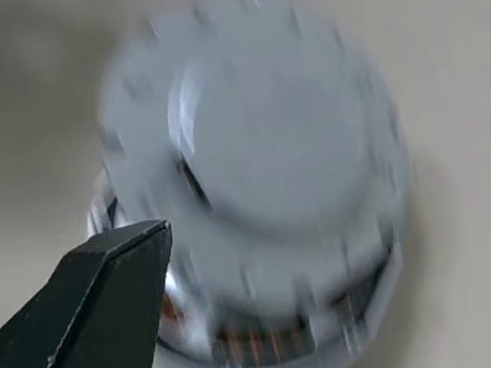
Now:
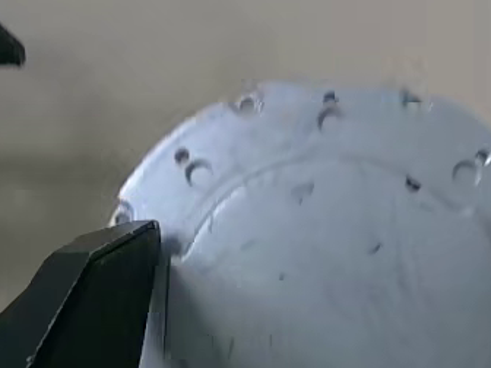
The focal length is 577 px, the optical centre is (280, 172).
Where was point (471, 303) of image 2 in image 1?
[324, 224]
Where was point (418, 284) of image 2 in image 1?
[295, 200]
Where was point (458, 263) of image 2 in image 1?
[326, 196]
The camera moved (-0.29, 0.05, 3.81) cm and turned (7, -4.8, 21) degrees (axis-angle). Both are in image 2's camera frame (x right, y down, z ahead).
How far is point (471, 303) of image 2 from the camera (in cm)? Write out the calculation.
Same point in image 1: (324, 224)
Lens distortion: small
Without the rotation = (324, 224) rotated by (-7, 4.8, -21) degrees = (402, 267)
Shift in x = 402 - 471 = -69 px
Pixels from centre = 402 - 280 = 122 px
Depth = (focal length · move right - pixels from centre · move ahead) / shift = (577 · (-0.29) - 122 · 3.81) / (-69) = (-167.33 - 464.82) / (-69) = -632.15 / (-69) = 9.2 cm
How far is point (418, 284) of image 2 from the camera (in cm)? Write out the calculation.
Same point in image 1: (295, 200)
Lens distortion: small
Without the rotation = (295, 200) rotated by (-7, 4.8, -21) degrees = (365, 254)
Shift in x = 365 - 418 = -53 px
Pixels from centre = 365 - 280 = 85 px
Depth = (focal length · move right - pixels from centre · move ahead) / shift = (577 · (-0.29) - 85 · 3.81) / (-53) = (-167.33 - 323.85) / (-53) = -491.18 / (-53) = 9.3 cm
